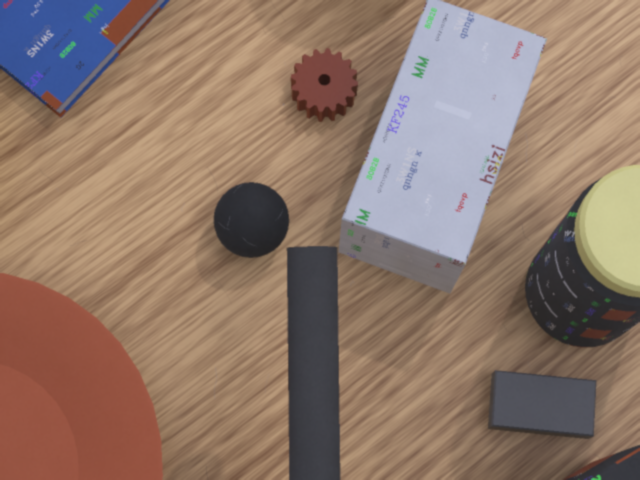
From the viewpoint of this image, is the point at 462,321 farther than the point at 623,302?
Yes

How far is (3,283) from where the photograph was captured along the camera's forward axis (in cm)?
69.1

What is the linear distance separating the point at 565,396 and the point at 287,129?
20.7 centimetres

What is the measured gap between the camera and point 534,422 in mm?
679

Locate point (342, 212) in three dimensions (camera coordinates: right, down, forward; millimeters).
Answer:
(12, -15, 721)

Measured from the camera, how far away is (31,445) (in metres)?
0.686

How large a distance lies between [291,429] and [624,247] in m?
0.162

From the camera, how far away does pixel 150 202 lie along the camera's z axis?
2.366ft

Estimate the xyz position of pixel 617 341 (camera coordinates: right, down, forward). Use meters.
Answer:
(0.157, 0.054, 0.705)

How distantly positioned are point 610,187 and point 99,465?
0.293 meters

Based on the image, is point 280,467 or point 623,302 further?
point 280,467

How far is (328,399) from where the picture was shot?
1.854ft

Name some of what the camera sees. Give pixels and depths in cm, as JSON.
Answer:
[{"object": "ball", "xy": [251, 220], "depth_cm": 67.9}, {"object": "gear", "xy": [319, 76], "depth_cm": 72.1}]

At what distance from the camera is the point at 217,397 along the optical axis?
2.285 feet

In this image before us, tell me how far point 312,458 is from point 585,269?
14.6 cm

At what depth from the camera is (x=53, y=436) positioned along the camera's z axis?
68.7 cm

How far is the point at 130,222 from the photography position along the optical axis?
719 millimetres

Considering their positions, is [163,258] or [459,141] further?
[163,258]
